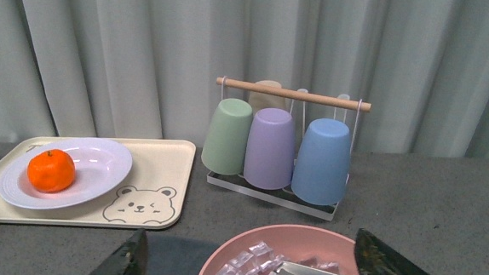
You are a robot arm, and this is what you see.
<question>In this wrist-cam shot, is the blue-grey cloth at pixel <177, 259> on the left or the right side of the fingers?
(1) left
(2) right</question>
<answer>1</answer>
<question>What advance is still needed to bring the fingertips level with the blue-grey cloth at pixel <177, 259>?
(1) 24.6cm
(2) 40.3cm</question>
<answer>1</answer>
